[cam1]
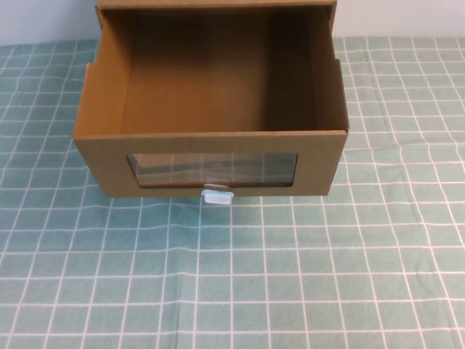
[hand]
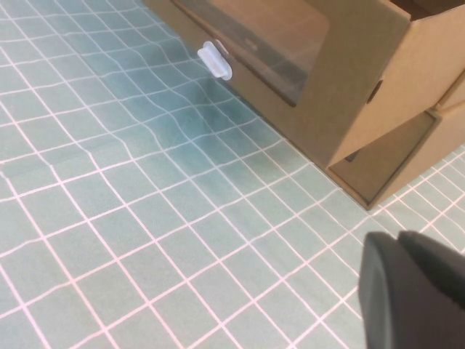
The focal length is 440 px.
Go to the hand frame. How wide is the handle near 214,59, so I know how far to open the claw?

Around 1.5 centimeters, I'd say.

